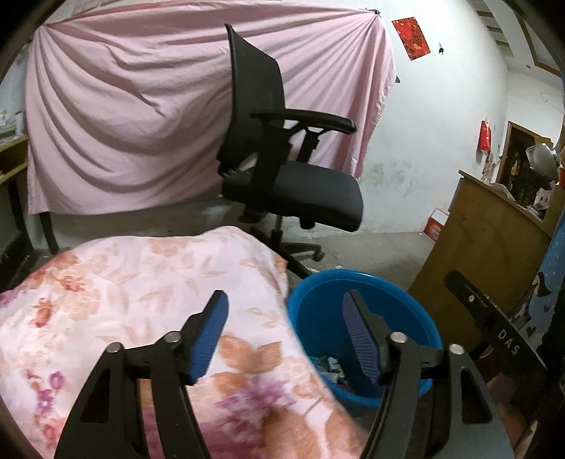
Relative to the camera, the spot at pixel column 104, row 266 sits at a depth of 20 centimeters.
From where the picture was taken, the spot at pixel column 265, row 177 is about 48 centimeters away.
From where the picture was taken, the spot at pixel column 201, row 72 is about 65 centimeters away.
